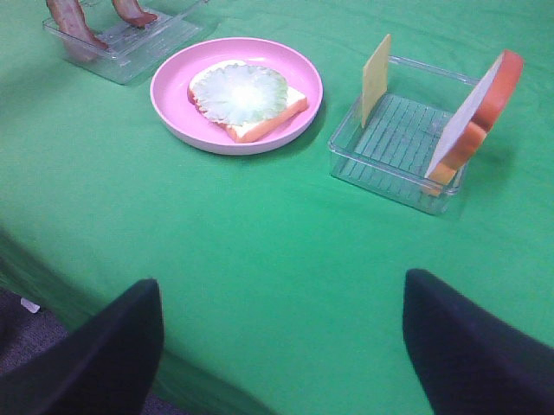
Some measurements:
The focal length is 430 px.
* **fingertip-to-plate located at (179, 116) lateral offset:** Left by 107 mm.
* **end effector to the plate axial:** 412 mm.
